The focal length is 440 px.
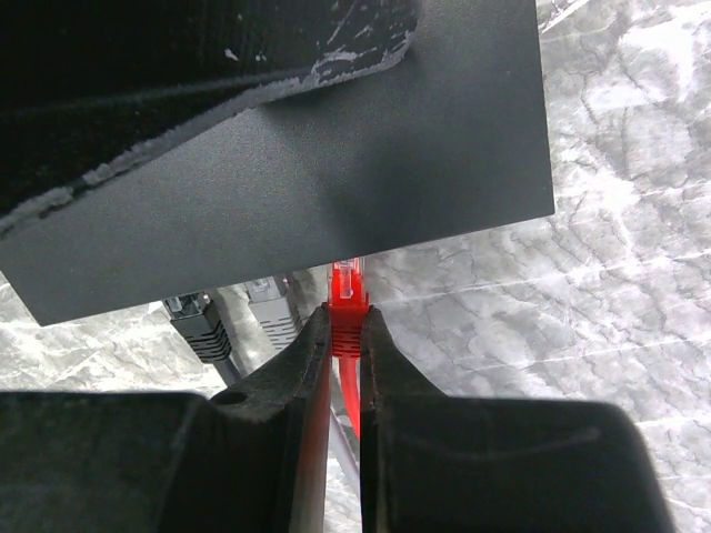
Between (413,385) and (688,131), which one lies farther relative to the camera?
(688,131)

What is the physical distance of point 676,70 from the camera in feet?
0.385

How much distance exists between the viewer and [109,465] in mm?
31

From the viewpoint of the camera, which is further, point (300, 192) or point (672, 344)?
point (672, 344)

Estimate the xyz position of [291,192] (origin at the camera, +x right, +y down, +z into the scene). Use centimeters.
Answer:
(-1.9, -1.8, 11.3)

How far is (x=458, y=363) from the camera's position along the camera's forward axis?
165 mm

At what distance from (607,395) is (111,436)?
0.180 meters

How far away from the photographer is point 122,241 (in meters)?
0.123

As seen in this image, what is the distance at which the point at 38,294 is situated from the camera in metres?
0.134

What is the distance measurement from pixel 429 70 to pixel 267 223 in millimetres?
56

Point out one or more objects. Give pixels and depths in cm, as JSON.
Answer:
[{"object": "black box", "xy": [333, 167], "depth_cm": 10.9}, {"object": "black plug", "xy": [198, 319], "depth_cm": 14.6}, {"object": "grey plug", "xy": [267, 300], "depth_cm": 14.3}, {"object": "red plug", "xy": [347, 287], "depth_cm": 13.5}]

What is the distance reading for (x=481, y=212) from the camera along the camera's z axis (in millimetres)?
112

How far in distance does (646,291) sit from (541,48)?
88mm

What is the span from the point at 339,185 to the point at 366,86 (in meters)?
0.025

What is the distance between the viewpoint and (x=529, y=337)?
0.158m

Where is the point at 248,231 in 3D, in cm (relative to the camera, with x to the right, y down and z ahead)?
(-3.2, -0.9, 11.9)

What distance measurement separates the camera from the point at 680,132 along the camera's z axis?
0.124 meters

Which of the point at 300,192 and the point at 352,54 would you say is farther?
the point at 300,192
